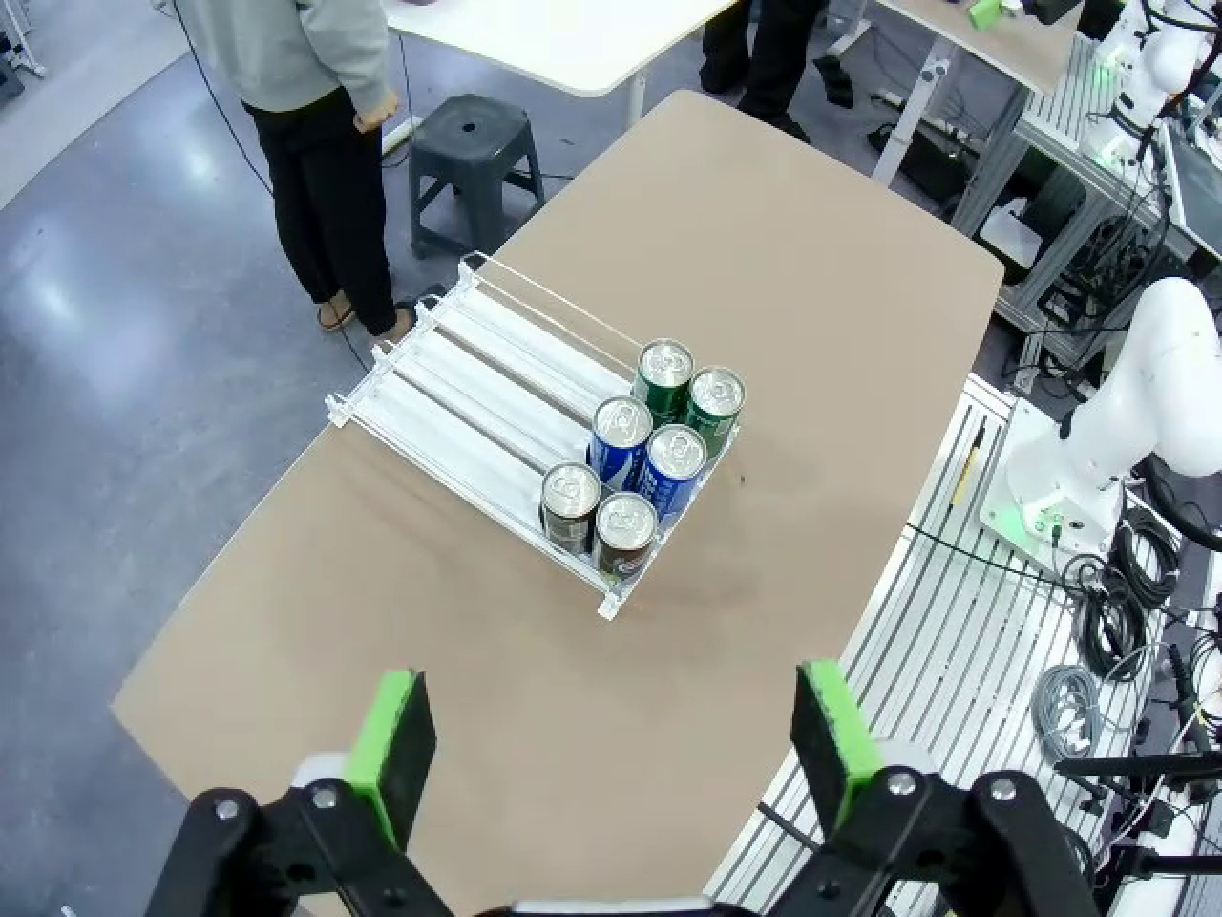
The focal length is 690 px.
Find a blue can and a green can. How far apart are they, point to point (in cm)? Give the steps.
Blue can: at (621, 419), depth ≈ 59.2 cm
Green can: at (663, 367), depth ≈ 61.5 cm
Difference in the image plane ≈ 6.2 cm
Depth difference = 61.5 - 59.2 = 2.3 cm
Straight-line distance = √(difference in the image plane² + depth difference²) = √(6.2² + 2.3²) = 6.6 cm
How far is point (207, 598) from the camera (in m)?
0.631
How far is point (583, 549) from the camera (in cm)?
65.0
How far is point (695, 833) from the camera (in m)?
0.583
